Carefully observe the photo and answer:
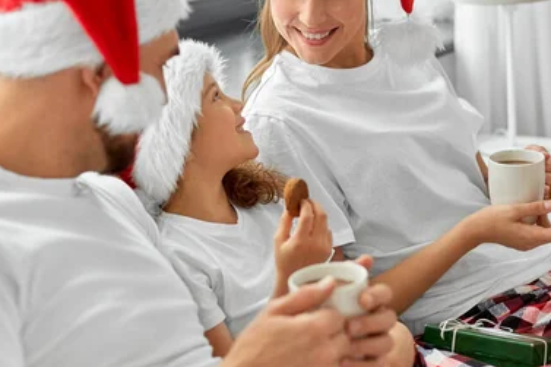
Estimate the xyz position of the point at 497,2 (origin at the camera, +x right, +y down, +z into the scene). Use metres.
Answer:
(0.57, -0.46, 2.70)

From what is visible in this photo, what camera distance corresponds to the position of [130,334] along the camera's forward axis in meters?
1.19

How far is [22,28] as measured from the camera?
112 centimetres

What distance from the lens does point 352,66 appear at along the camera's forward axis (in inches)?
77.5

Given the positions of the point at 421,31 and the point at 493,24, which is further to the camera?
the point at 493,24

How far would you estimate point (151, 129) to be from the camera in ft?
5.07

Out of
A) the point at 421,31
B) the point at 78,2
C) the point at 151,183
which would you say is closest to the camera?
the point at 78,2

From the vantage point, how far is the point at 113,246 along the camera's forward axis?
123cm

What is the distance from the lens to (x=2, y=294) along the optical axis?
1094mm

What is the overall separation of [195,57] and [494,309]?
0.68 meters

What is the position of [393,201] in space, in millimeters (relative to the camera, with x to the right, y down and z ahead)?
(205, 30, 1843)

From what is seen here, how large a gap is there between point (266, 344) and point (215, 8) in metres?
2.13

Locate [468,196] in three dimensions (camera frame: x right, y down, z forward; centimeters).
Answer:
(35, 2, 194)

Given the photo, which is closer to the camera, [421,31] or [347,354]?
[347,354]

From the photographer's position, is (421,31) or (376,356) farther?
(421,31)

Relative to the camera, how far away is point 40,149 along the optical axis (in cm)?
117

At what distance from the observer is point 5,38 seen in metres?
1.13

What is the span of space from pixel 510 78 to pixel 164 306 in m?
1.83

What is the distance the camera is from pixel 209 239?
62.2 inches

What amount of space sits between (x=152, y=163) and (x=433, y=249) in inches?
19.3

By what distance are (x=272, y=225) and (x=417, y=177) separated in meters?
0.32

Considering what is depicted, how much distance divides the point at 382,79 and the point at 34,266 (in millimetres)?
998

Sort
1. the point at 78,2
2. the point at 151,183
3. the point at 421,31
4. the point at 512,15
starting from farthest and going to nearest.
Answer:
the point at 512,15
the point at 421,31
the point at 151,183
the point at 78,2
